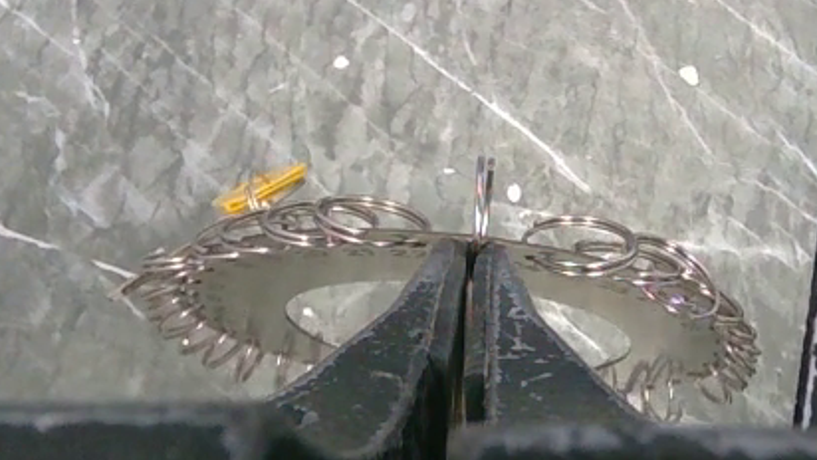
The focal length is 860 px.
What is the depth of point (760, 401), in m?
0.34
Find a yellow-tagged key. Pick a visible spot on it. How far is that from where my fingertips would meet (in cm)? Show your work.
Where the fingertips would meet: at (476, 256), depth ≈ 14.9 cm
Yellow-tagged key: at (270, 185), depth ≈ 34.4 cm
Forward = object depth - fingertip depth = 34.4 - 14.9 = 19.5 cm
Right of the fingertips ≈ -9.1 cm
Down from the fingertips ≈ -0.6 cm
Distance = sqrt(forward^2 + right^2 + down^2) = sqrt(19.5^2 + (-9.1)^2 + (-0.6)^2) = 21.5 cm
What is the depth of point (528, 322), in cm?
10.3
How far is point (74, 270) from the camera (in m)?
0.32
